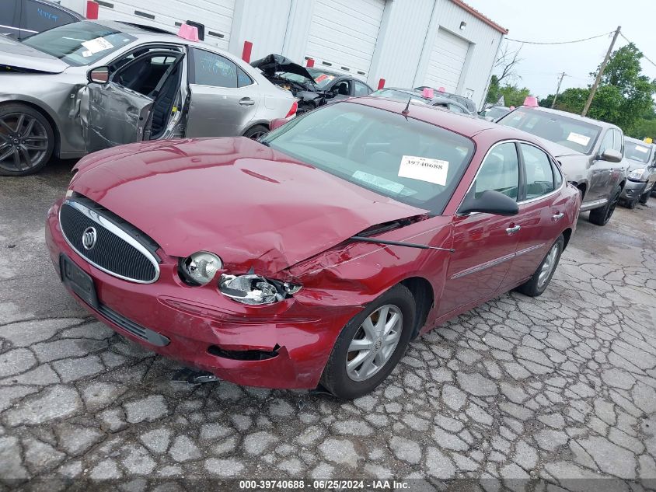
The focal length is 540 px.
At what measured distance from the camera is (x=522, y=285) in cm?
546

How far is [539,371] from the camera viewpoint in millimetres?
4038

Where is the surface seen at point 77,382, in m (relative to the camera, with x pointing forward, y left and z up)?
(2.74, 1.26, -0.69)

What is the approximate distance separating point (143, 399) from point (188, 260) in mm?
807

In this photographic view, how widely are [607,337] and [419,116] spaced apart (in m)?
2.80

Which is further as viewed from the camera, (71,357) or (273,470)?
(71,357)

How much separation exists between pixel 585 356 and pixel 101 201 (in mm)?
3865

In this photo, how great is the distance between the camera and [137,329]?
8.32 ft

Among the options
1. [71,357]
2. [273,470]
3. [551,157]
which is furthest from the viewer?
[551,157]

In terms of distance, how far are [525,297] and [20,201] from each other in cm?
487

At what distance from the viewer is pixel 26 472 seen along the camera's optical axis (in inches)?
84.6

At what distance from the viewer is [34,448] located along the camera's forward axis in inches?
89.8

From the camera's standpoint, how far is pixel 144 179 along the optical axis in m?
2.84

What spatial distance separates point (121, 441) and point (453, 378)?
214 centimetres

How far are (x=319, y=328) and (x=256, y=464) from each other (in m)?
0.67

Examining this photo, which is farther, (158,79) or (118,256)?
(158,79)

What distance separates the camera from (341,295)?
8.52ft

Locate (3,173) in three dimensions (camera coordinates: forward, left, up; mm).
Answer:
(5170, 3081, 686)

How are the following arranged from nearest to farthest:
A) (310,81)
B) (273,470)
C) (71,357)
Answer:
(273,470)
(71,357)
(310,81)

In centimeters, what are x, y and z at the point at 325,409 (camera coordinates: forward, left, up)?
(299, 1, -90)

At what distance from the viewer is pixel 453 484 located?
2.67 meters

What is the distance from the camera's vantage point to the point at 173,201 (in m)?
2.66
